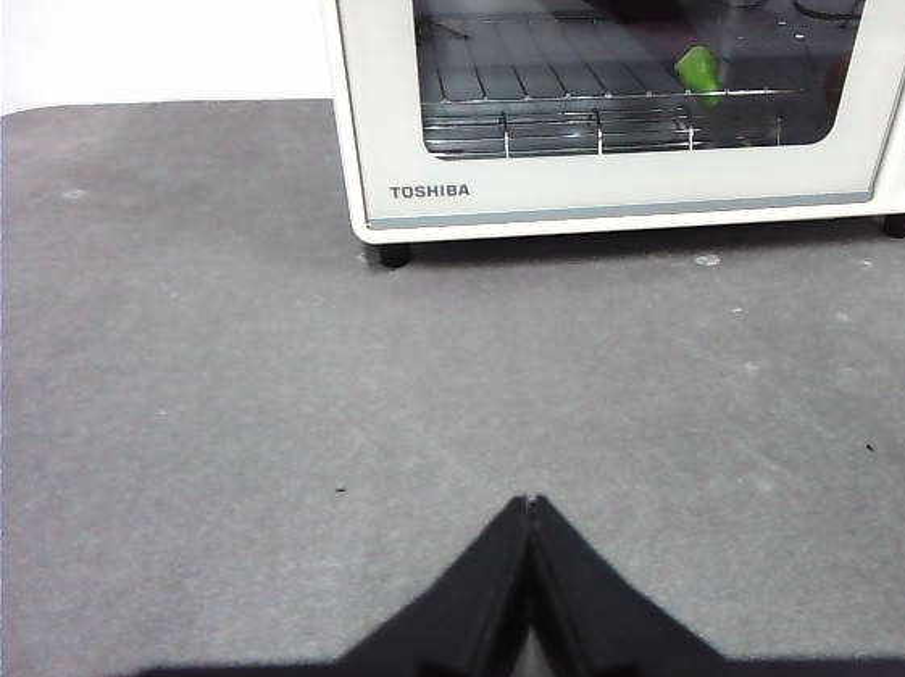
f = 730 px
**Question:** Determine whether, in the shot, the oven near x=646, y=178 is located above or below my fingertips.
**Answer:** above

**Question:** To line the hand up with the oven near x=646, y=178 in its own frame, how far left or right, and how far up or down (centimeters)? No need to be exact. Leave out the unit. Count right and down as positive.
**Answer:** [6, -3]

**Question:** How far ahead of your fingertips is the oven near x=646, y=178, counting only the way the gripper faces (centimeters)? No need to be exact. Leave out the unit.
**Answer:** 31

